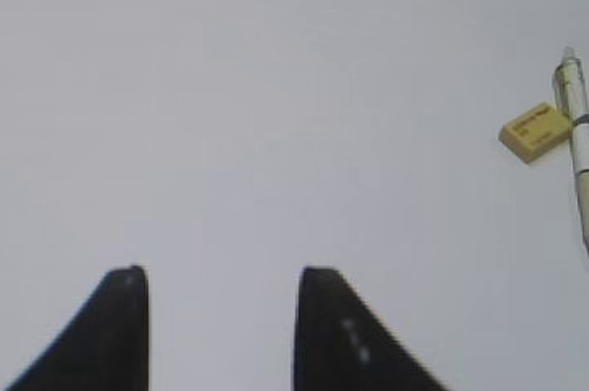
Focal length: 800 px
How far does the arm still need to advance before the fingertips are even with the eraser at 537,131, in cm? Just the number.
29.5
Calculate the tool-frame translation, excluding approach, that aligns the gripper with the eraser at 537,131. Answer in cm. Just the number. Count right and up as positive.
[17.3, -8.9]
